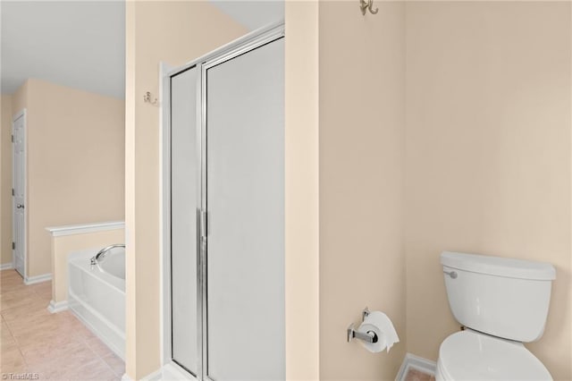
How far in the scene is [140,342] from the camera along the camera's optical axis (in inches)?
66.3

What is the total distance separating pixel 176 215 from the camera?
175cm

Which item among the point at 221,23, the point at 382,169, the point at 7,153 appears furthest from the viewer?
the point at 7,153

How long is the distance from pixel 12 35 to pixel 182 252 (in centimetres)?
269

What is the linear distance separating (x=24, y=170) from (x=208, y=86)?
3.64 m

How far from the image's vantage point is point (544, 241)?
1.47 m

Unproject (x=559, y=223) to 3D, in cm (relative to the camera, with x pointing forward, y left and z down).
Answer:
(144, -132, 16)

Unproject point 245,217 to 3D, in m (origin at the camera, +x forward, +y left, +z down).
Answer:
(1.40, 0.19, 0.13)

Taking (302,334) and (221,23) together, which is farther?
(221,23)

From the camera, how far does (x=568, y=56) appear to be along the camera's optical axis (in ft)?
4.61

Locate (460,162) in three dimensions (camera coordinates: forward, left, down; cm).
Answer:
(168, -98, -16)

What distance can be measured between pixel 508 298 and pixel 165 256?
5.92 ft

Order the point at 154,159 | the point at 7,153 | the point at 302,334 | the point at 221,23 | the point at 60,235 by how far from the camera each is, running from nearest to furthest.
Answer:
the point at 302,334, the point at 154,159, the point at 221,23, the point at 60,235, the point at 7,153

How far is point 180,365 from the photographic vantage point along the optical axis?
5.69 feet

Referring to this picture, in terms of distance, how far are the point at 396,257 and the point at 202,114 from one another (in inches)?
52.1

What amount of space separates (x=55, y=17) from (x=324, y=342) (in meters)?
3.01

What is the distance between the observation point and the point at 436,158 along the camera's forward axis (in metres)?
1.76

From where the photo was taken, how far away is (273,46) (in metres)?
1.31

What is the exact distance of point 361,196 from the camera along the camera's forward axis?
1.20m

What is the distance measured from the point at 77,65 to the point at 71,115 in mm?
1030

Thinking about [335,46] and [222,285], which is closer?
[335,46]

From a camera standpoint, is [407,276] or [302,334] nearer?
[302,334]

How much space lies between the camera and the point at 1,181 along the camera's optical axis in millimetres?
4219
